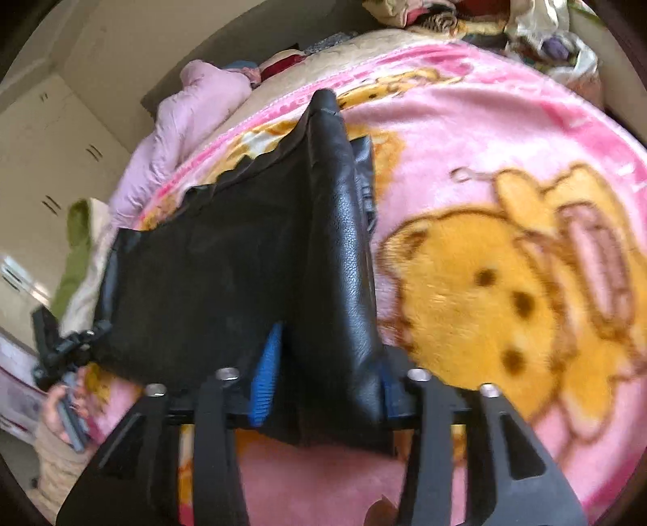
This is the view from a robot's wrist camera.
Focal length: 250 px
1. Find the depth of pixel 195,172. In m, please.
0.521 m.
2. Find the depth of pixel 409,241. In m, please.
0.148 m.
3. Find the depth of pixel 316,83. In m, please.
0.519 m.
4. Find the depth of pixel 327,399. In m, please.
0.087 m.
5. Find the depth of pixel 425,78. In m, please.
0.299 m.
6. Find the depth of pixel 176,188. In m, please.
0.540 m.
